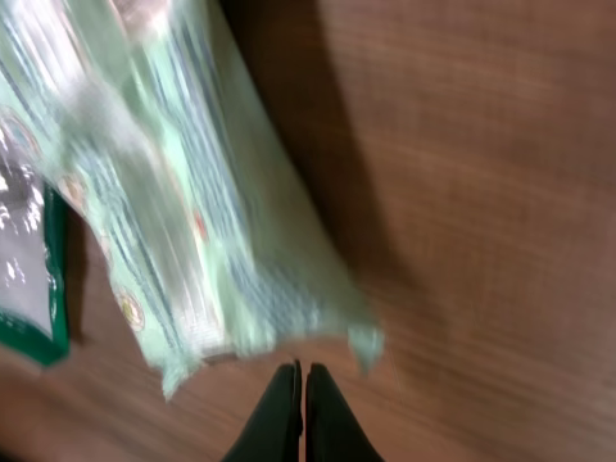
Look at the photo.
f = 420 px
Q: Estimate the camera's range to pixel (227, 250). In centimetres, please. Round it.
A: 9 cm
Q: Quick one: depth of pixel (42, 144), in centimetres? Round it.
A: 10 cm
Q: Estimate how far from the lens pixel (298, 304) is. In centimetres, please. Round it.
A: 9 cm
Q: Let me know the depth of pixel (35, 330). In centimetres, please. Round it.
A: 18 cm
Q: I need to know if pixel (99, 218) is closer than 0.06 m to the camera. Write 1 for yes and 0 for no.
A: 0
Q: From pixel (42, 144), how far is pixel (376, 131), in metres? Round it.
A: 0.08 m
